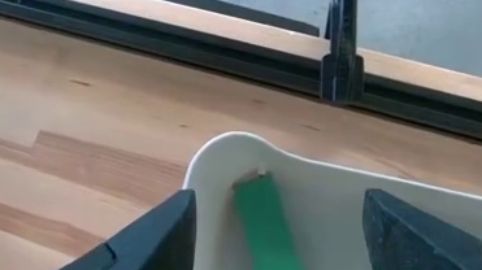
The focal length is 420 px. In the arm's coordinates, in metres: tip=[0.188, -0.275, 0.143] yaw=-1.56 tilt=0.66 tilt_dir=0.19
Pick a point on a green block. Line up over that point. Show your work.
Green block: pixel (257, 204)
Going straight down, the gripper lands at: (296, 237)
Gap right in the image ≈ -0.022 m
Gap up in the image ≈ 0.018 m
Image right, in the arm's axes = (cos(yaw), sin(yaw)) = (cos(-1.56), sin(-1.56)) = (0.011, -1.000)
Image up, in the arm's axes = (-sin(yaw), cos(yaw)) = (1.000, 0.011)
Move = gap right × image right + gap up × image up = -0.022 × (0.011, -1.000) + 0.018 × (1.000, 0.011) = (0.018, 0.022) m
Goal = tip + move = (0.188, -0.275) + (0.018, 0.022) = (0.206, -0.253) m
Distance to move = √(0.018² + 0.022²) = 0.028 m
Already lined up (within 0.02 m)? 0.028 ≥ 0.02, so no
